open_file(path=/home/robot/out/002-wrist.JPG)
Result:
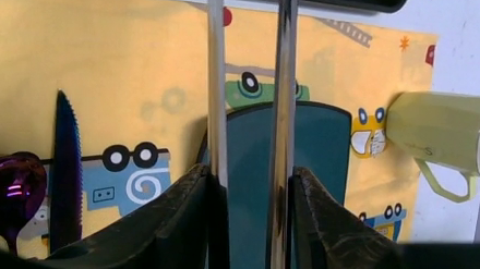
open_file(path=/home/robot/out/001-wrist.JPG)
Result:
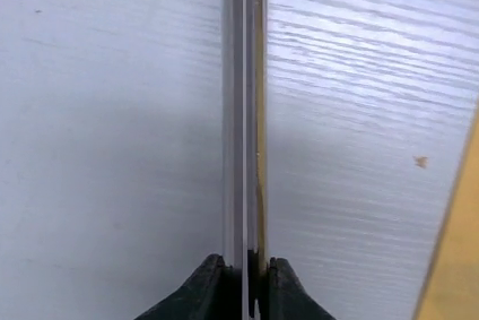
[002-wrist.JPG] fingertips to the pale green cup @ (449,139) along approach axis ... 18.4 cm
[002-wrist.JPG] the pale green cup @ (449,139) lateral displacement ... right: 19.0 cm
